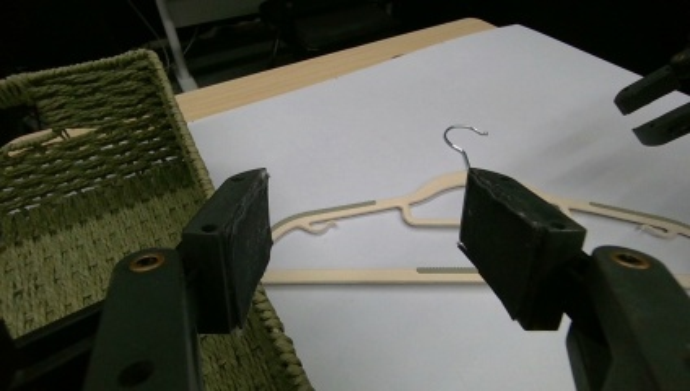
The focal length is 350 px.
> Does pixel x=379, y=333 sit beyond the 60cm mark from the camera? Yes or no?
no
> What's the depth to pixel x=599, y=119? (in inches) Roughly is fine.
17in
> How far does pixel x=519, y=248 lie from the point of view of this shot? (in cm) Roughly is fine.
8cm
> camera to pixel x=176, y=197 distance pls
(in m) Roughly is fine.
0.33m
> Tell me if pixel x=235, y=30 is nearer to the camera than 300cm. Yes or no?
yes
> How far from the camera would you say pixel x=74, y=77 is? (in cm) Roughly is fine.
26cm
